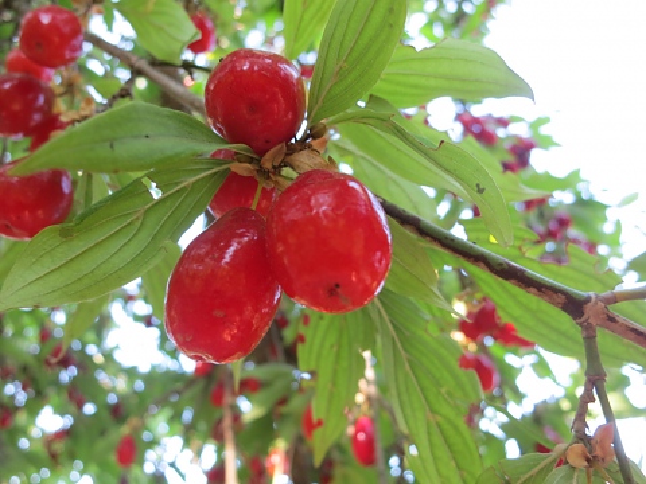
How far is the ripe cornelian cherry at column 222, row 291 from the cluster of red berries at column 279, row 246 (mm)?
9 millimetres
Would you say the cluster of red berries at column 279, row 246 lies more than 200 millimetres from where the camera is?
No
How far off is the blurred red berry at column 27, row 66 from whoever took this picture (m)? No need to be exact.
0.18 metres
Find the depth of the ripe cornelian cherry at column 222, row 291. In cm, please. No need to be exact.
10 centimetres
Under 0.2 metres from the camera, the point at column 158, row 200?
Yes
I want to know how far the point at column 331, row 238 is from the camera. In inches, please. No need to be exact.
4 inches
